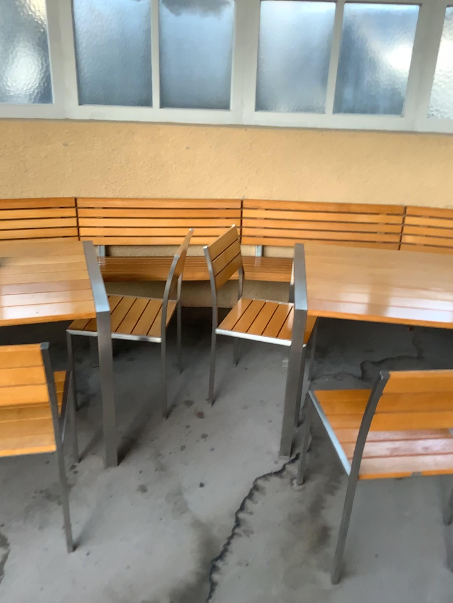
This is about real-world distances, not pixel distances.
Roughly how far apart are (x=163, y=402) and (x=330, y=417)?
1.04m

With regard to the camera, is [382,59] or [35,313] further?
[382,59]

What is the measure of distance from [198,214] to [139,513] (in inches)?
78.9

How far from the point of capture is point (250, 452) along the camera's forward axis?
88.9 inches

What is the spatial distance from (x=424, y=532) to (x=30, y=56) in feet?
10.8

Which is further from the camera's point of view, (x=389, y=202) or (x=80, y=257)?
(x=389, y=202)

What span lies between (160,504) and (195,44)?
2711 mm

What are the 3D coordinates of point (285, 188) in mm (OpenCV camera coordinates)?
(405, -721, 3375)

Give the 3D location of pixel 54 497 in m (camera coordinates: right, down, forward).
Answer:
(-0.67, 0.80, 1.96)

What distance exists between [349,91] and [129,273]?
1865mm

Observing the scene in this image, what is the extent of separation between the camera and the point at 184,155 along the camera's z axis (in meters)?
3.29

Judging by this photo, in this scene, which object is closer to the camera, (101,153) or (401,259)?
(401,259)

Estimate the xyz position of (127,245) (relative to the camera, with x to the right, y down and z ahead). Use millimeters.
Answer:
(-598, -305, 3043)

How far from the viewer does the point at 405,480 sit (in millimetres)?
2113

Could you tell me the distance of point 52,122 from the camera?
3.06 m

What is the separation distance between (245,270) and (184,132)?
0.99 m

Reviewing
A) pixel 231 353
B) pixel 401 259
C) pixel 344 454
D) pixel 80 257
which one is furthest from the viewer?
pixel 231 353

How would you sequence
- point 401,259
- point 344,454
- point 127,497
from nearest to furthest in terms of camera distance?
1. point 344,454
2. point 127,497
3. point 401,259

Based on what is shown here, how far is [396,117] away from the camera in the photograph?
3.32 meters

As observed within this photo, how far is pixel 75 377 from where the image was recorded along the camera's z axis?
8.98 ft

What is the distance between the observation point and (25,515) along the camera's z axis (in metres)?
1.87

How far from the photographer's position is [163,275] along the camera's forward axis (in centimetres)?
315

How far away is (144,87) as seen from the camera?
3.24m
